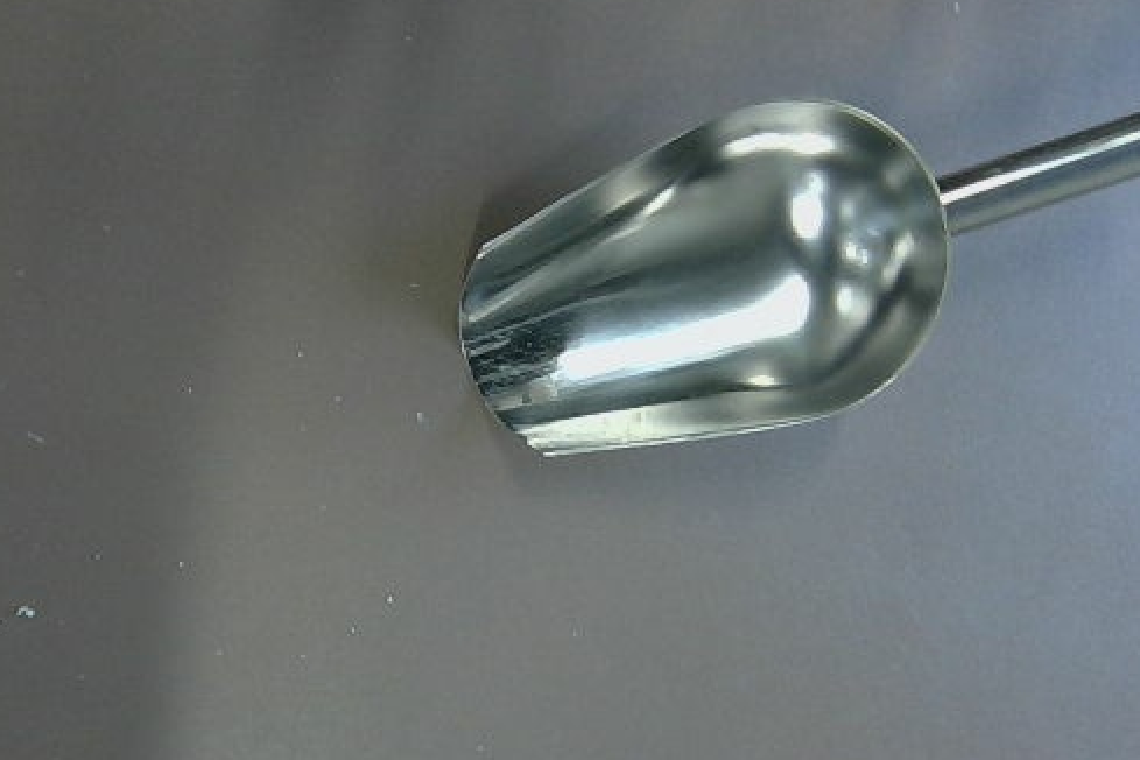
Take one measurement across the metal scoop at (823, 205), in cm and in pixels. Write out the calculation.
Physical span ≈ 8.9 cm
Endpoints: (778, 104), (896, 370)
Span in the image = sqrt((896 - 778)^2 + (370 - 104)^2) = 291 px
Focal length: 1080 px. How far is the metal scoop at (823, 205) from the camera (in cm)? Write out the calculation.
Distance from the camera = focal length * physical span / span in the image = 1080 * 8.9 / 291 = 33.0 cm
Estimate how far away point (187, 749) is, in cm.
36.3
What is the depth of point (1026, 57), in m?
0.363
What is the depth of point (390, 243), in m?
0.351
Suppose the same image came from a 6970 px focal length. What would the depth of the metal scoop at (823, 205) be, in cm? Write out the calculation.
Distance from the camera = focal length * physical span / span in the image = 6970 * 8.9 / 291 = 213.2 cm
